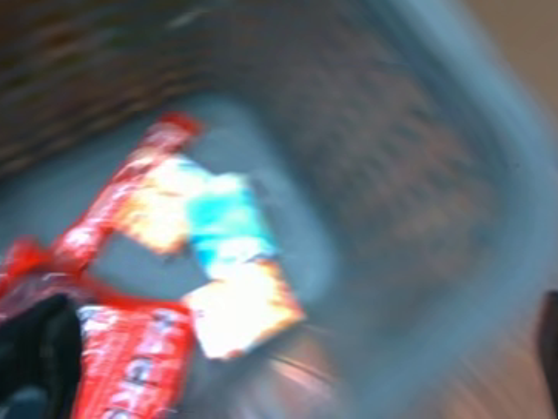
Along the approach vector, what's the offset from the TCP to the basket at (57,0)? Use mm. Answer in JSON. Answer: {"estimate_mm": 234}
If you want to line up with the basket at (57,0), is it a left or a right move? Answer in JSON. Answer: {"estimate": "left"}
